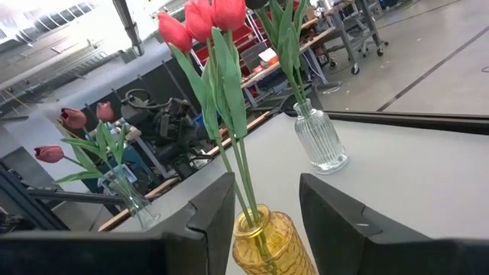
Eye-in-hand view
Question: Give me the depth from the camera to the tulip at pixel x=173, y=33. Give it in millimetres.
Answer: 256

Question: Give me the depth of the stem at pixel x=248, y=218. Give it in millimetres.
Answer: 253

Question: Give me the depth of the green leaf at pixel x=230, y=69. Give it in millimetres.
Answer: 232

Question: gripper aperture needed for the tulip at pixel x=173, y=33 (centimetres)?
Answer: 2.3

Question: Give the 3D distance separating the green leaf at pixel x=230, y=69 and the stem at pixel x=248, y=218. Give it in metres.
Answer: 0.148

